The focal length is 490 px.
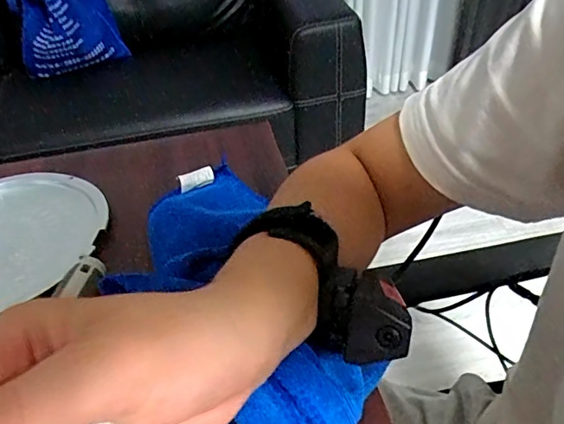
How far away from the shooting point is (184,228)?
38.0 centimetres

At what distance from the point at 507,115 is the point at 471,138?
23 mm

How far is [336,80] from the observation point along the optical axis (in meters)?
1.393

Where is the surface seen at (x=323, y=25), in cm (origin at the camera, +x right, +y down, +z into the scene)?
(10.2, -46.3, 126.2)

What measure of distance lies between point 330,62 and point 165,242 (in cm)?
107.5

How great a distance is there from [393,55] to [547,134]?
202.4 centimetres

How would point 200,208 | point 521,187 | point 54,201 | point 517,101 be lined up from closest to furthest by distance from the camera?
1. point 517,101
2. point 521,187
3. point 200,208
4. point 54,201

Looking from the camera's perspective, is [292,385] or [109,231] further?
[109,231]

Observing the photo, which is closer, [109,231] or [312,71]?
[109,231]

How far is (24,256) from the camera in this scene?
39.0 cm

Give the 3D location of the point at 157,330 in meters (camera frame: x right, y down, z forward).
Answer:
(-0.037, 0.035, 0.139)

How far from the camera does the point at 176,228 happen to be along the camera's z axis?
0.379 m

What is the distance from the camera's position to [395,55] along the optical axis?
2.179m

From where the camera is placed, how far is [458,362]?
3.880ft

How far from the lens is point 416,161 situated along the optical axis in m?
0.325

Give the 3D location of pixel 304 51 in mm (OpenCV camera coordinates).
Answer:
(53, -399, 1257)

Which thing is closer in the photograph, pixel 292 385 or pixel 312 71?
pixel 292 385

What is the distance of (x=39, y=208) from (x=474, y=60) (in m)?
0.372

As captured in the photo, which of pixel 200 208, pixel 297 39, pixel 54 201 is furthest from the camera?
pixel 297 39

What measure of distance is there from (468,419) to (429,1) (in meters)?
2.014

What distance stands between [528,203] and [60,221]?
0.366m

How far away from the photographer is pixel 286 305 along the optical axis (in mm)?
207

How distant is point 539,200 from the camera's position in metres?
0.313
